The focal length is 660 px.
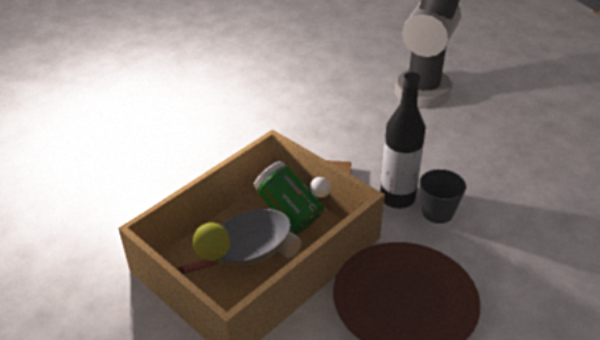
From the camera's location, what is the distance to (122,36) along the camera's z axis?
195.2 cm

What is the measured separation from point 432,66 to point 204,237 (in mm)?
764

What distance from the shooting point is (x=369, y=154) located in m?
1.519

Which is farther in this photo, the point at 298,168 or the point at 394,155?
the point at 298,168

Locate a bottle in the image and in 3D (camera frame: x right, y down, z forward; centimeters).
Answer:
(403, 148), at (19.9, -4.1, 127.8)

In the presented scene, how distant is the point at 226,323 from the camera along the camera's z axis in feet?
3.372

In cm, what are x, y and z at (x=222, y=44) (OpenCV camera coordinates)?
(-22.6, -36.6, 190.5)

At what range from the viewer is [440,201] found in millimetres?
1293

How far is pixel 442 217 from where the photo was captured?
133.3cm

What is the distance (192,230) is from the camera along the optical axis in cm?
133.1

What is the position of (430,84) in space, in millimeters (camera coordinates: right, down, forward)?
(319, -211, 1634)

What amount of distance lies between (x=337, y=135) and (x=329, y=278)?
445 millimetres

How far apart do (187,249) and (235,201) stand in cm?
16.2

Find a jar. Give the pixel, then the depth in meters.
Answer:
(288, 196), 1.261 meters

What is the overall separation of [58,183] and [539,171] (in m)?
1.071

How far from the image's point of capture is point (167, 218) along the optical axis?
1255mm

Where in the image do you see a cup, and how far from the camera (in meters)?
(440, 188), 1.375 meters

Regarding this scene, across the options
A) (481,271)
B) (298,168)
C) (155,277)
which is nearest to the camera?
(155,277)

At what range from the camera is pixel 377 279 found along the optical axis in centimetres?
123.5

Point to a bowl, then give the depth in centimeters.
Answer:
(255, 236), 127.7 centimeters
